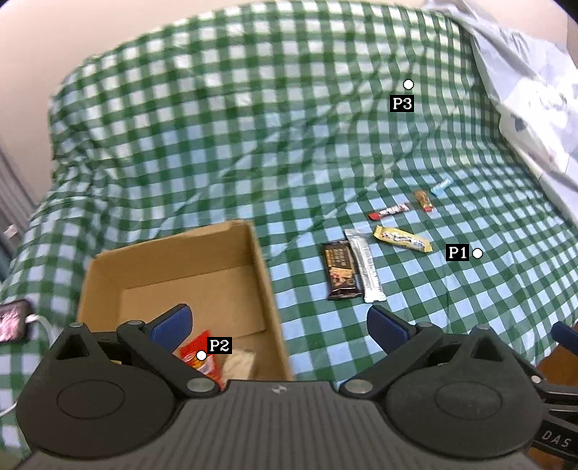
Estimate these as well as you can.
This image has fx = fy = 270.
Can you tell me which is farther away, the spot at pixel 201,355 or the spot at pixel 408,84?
The spot at pixel 408,84.
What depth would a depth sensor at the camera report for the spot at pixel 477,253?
44.7 cm.
